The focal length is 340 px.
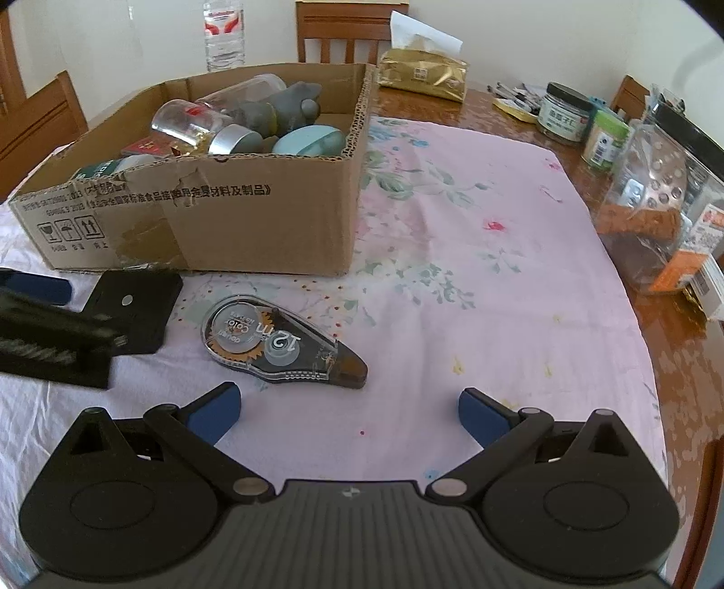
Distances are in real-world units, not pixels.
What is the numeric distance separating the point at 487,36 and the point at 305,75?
1.06 meters

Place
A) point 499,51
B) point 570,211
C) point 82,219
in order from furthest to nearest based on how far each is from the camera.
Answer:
point 499,51
point 570,211
point 82,219

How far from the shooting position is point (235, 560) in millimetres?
37

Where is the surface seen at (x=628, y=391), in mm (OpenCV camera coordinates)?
(167, 49, 149)

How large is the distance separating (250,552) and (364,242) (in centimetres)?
19.1

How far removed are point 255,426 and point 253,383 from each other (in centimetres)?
2.1

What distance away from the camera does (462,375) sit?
15.8cm

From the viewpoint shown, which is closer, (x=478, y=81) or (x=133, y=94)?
(x=133, y=94)

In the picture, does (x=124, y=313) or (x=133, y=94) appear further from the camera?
(x=133, y=94)

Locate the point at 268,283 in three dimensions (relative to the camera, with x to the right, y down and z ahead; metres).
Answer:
(-0.048, -0.016, 0.188)

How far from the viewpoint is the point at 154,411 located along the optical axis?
0.272 ft

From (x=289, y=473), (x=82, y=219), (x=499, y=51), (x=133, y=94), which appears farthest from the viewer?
(x=499, y=51)

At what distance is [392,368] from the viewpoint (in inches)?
6.29

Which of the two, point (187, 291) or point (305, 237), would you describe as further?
point (187, 291)

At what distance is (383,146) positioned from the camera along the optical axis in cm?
29.4

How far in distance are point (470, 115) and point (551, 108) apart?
0.12 meters

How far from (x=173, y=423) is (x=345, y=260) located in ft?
0.40

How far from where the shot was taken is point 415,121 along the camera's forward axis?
1.109 ft

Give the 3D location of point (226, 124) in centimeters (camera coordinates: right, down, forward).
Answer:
(-8.9, -13.2, 20.0)

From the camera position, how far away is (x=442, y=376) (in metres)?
0.16

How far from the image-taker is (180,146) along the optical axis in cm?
20.6

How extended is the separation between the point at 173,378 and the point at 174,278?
0.208 feet

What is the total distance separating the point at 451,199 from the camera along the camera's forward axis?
245 mm
